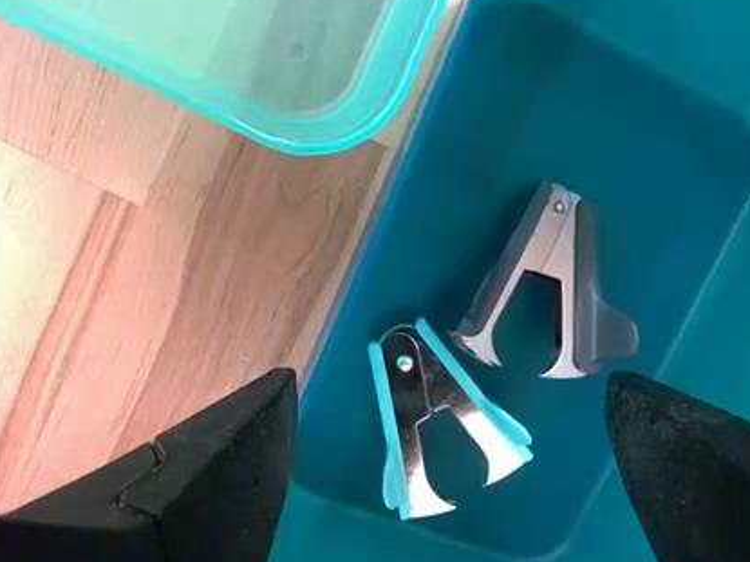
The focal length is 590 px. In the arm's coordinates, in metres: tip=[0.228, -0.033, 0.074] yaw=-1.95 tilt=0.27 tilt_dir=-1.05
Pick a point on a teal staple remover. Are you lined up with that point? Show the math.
Teal staple remover: pixel (407, 394)
Spot straight below the gripper: (396, 340)
Gap right in the image ≈ 0.002 m
Gap up in the image ≈ -0.016 m
Image right, in the arm's axes = (cos(yaw), sin(yaw)) = (cos(-1.95), sin(-1.95)) = (-0.370, -0.929)
Image up, in the arm's axes = (-sin(yaw), cos(yaw)) = (0.929, -0.370)
Move = gap right · image right + gap up · image up = 0.002 · (-0.370, -0.929) + (-0.016) · (0.929, -0.370) = (-0.016, 0.004) m
Goal = tip + move = (0.228, -0.033) + (-0.016, 0.004) = (0.212, -0.029) m
Distance to move = √((-0.016)² + 0.004²) = 0.016 m
Lined up (within 0.02 m)? 0.016 < 0.02, so yes
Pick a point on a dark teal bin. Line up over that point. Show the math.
Dark teal bin: pixel (667, 138)
Spot straight below the gripper: (396, 340)
Gap right in the image ≈ 0.087 m
Gap up in the image ≈ 0.060 m
Image right, in the arm's axes = (cos(yaw), sin(yaw)) = (cos(-1.95), sin(-1.95)) = (-0.370, -0.929)
Image up, in the arm's axes = (-sin(yaw), cos(yaw)) = (0.929, -0.370)
Move = gap right · image right + gap up · image up = 0.087 · (-0.370, -0.929) + 0.060 · (0.929, -0.370) = (0.024, -0.103) m
Goal = tip + move = (0.228, -0.033) + (0.024, -0.103) = (0.252, -0.136) m
Distance to move = √(0.024² + (-0.103)²) = 0.106 m
Lined up before moving (within 0.02 m)? 0.106 ≥ 0.02, so no
